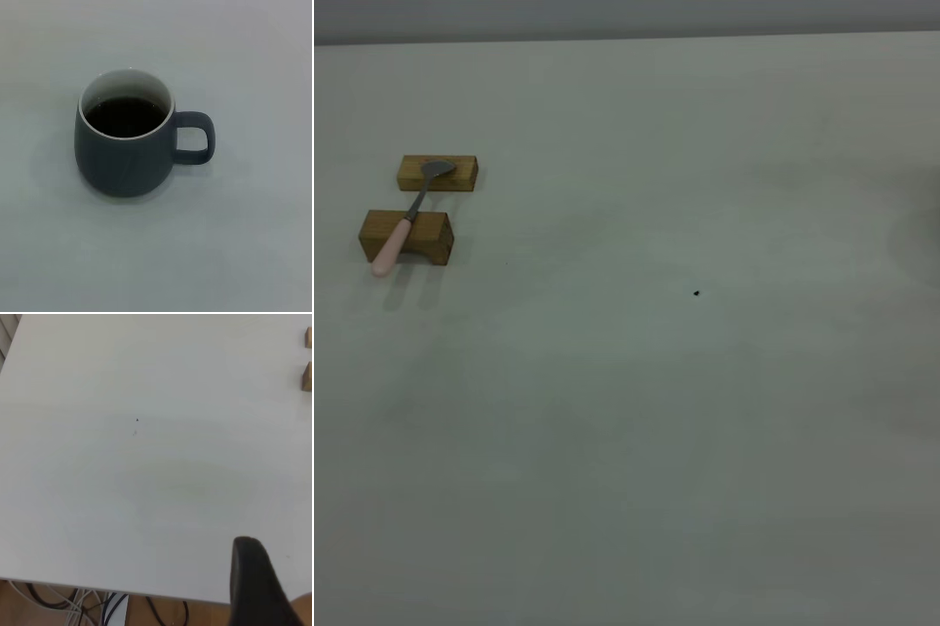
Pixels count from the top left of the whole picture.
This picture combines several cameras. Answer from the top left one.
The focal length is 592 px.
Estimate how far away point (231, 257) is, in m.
0.521
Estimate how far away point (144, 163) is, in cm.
51.1
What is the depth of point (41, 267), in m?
0.522
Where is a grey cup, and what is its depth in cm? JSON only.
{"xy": [127, 146], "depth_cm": 48.9}
